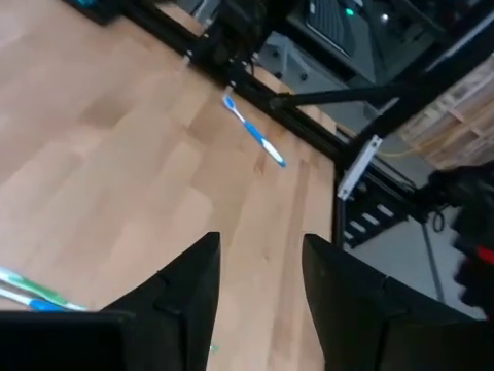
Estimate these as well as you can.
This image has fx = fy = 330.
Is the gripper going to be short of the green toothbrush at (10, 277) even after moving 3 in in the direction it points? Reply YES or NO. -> YES.
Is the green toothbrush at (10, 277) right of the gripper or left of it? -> left
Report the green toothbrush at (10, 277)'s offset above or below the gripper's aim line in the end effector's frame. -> Down: 5.3 in.
